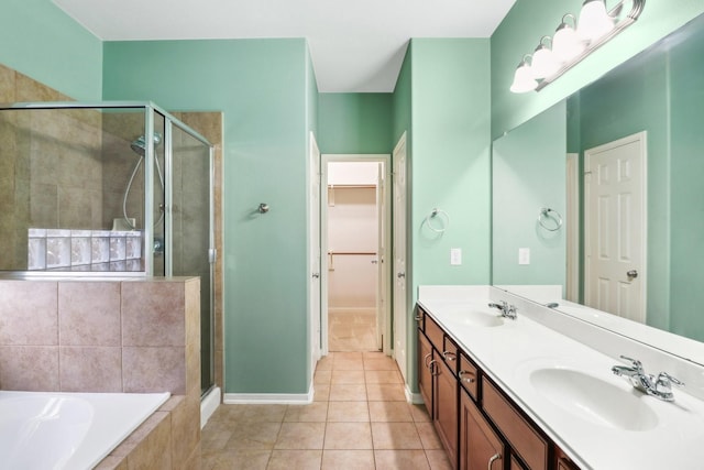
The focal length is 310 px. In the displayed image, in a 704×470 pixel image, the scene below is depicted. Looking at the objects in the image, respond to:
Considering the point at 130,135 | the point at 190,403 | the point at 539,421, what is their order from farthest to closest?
the point at 130,135, the point at 190,403, the point at 539,421

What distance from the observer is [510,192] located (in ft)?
6.82

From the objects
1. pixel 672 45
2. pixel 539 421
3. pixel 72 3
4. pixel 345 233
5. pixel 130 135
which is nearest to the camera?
pixel 539 421

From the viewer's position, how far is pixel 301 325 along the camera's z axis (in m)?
2.32

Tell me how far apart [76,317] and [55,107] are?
1065mm

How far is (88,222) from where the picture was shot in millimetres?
1838

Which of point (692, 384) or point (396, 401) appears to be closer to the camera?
point (692, 384)

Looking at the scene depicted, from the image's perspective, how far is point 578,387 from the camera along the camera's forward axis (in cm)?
110

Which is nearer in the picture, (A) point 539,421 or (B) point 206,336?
(A) point 539,421

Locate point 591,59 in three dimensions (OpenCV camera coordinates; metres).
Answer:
(1.07, -0.78, 1.39)

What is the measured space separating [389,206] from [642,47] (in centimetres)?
219

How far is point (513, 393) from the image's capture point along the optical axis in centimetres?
98

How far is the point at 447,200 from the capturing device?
2248 millimetres

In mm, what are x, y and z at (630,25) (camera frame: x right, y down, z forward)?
(1064, -797, 1187)

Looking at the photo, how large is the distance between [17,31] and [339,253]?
3.90 m

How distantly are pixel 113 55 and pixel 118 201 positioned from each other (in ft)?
4.54

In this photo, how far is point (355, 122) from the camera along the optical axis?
3184mm

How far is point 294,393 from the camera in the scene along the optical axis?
2.32 metres

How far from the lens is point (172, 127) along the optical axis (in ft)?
5.81

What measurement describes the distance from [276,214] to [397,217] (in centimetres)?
114

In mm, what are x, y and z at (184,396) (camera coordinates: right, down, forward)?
(-729, 703, 1353)

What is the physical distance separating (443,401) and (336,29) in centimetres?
251

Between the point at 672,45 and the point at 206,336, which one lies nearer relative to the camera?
the point at 672,45
